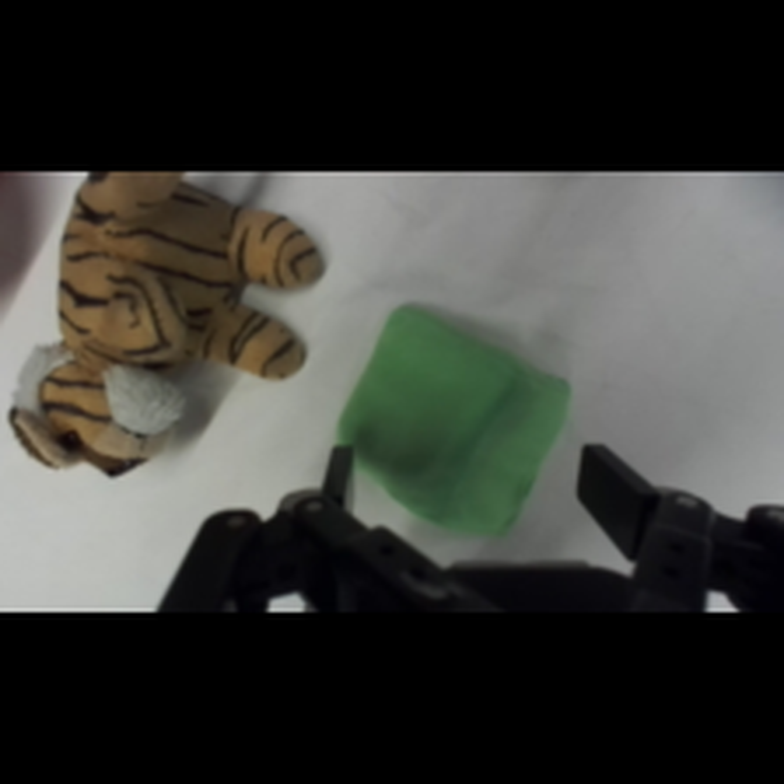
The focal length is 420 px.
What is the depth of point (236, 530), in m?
0.097
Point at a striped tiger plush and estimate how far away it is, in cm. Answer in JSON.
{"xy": [120, 320], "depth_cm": 13.2}
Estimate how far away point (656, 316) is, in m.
0.204
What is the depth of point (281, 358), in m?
0.189
